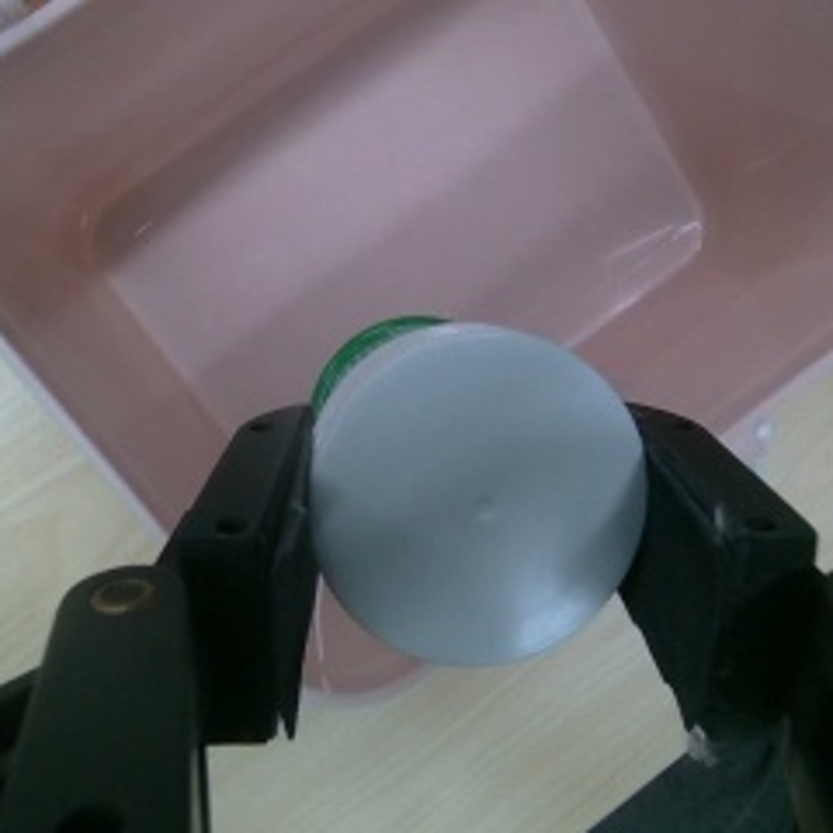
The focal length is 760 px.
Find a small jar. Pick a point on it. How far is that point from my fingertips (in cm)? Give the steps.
Where the fingertips would meet: at (456, 466), depth ≈ 11.4 cm
Small jar: at (473, 498), depth ≈ 8.7 cm
Ahead = object depth - fingertip depth = 8.7 - 11.4 = -2.7 cm
Right of the fingertips ≈ 0.0 cm
Down from the fingertips ≈ 0.2 cm
Distance = sqrt(ahead^2 + right^2 + down^2) = sqrt((-2.7)^2 + 0.0^2 + 0.2^2) = 2.7 cm
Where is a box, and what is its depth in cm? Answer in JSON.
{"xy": [8, 244], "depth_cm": 18.7}
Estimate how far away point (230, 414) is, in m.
0.28
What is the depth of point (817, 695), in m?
0.07
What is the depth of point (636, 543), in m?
0.09
